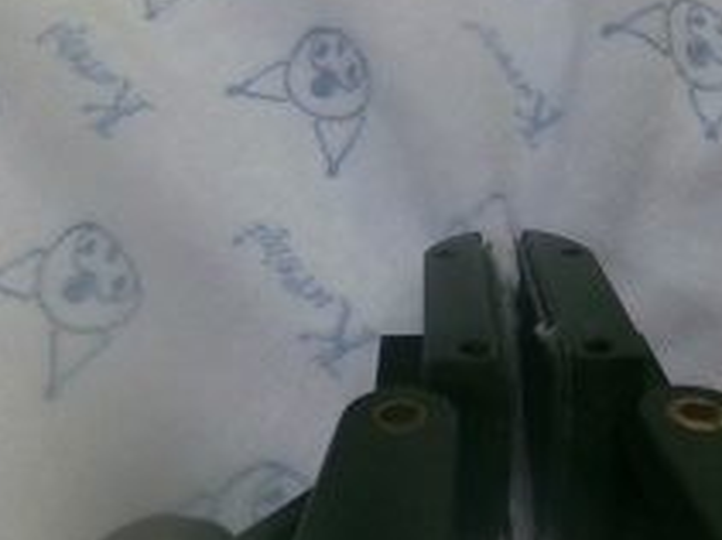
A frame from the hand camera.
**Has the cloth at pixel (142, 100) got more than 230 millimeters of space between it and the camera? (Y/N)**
N

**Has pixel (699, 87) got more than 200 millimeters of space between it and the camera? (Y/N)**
N

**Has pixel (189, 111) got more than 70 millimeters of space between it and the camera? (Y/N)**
Y

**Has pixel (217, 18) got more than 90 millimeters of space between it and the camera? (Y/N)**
Y

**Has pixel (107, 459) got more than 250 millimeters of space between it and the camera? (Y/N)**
N

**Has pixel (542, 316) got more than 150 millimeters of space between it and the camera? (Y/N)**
N

